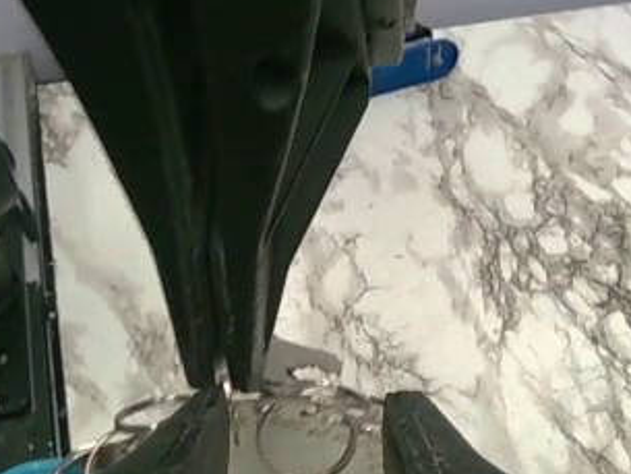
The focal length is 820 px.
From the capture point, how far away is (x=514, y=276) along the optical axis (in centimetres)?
58.1

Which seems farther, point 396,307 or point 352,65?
point 396,307

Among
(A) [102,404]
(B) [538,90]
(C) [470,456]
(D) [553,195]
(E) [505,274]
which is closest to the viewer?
(C) [470,456]

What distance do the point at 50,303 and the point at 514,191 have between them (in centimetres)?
35.7

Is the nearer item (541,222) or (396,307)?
(396,307)

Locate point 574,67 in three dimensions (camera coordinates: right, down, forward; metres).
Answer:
(0.240, -0.157, 0.761)

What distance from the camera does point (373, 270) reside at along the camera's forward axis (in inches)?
23.04

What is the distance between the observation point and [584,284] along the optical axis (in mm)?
577

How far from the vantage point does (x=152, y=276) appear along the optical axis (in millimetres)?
580

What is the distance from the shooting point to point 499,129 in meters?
0.70

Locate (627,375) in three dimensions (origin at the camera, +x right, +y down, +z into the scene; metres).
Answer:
(0.205, 0.091, 0.522)

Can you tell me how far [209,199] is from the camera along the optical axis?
0.15 m

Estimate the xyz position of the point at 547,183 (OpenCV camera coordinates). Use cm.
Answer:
(18.5, -4.3, 65.1)

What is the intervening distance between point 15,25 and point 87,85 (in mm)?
667

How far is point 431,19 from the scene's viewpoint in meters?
0.84

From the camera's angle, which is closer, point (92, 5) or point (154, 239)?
point (92, 5)

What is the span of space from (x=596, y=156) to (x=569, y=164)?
0.03 meters

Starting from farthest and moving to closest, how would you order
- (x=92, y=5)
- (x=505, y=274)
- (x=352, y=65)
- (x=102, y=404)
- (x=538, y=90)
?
(x=538, y=90) > (x=505, y=274) > (x=102, y=404) > (x=352, y=65) > (x=92, y=5)

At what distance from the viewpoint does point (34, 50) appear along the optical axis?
0.77 meters

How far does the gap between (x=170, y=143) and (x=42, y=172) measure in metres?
0.56

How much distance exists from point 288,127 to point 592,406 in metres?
0.42

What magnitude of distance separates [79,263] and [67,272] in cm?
1.1

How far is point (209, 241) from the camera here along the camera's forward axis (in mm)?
159
